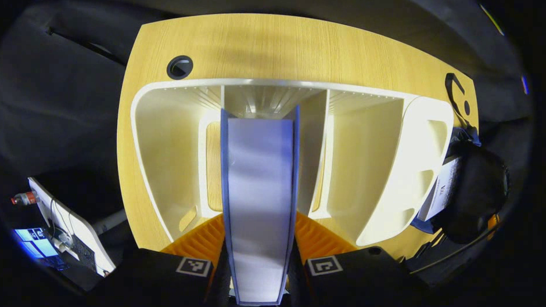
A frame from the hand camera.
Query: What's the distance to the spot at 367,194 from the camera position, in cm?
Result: Roughly 20.0 cm.
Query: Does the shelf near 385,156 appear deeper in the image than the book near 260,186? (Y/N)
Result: Y.
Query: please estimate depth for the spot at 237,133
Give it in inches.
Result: Roughly 3.7 in.
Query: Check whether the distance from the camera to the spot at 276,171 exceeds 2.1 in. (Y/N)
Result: Y.
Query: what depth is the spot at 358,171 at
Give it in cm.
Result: Roughly 22.8 cm.
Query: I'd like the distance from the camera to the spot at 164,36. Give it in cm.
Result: Roughly 25.9 cm.
